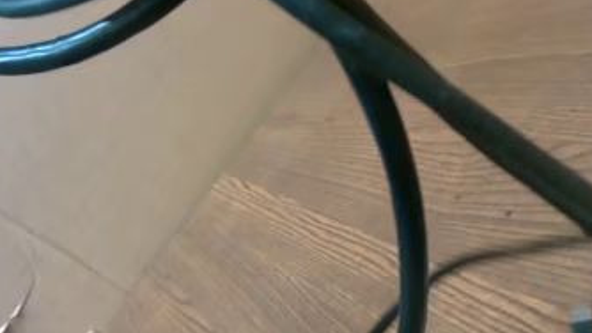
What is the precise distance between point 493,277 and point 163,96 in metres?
0.631

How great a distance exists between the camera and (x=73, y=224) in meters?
0.851

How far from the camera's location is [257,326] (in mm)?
558

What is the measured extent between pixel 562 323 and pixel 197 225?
0.605 m

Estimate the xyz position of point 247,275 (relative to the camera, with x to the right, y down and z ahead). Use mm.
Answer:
(-52, 121, 640)

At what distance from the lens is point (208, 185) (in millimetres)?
933

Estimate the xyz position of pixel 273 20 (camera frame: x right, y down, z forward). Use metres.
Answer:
(-0.033, -0.235, 0.948)

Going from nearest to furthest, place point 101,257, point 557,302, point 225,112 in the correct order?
point 557,302 < point 101,257 < point 225,112

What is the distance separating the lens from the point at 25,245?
2.713 ft

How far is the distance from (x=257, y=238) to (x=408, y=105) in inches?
9.14

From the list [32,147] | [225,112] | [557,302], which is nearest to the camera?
[557,302]

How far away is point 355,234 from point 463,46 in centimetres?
23.8

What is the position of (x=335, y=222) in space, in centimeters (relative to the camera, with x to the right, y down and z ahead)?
(4.1, 5.6, 57.3)

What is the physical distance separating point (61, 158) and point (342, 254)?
489 millimetres

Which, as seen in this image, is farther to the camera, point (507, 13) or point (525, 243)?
point (507, 13)

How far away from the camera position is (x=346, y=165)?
630 mm

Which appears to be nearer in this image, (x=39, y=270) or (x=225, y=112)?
(x=39, y=270)

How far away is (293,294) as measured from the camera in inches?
21.51

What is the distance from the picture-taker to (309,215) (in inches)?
24.47

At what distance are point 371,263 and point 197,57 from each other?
0.527 meters

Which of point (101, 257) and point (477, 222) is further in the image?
point (101, 257)

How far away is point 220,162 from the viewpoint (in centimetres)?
93.6

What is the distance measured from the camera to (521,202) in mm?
401
